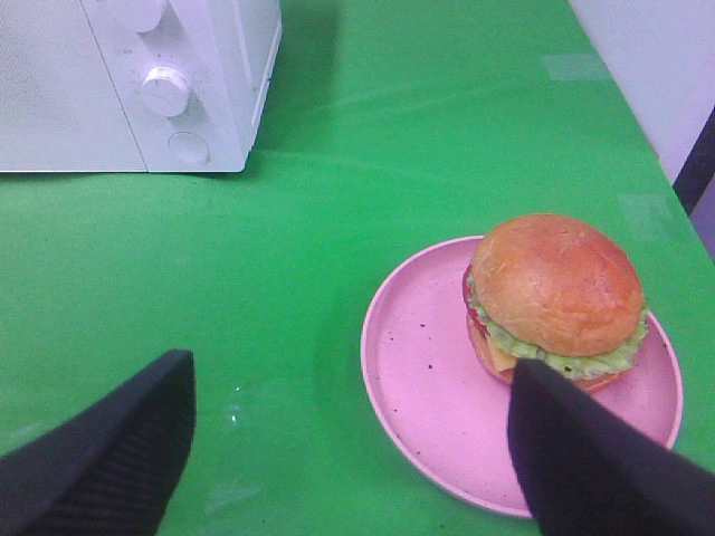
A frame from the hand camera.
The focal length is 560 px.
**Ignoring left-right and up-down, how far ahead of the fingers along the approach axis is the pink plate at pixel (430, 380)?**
8.9 in

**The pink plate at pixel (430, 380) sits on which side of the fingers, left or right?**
Right

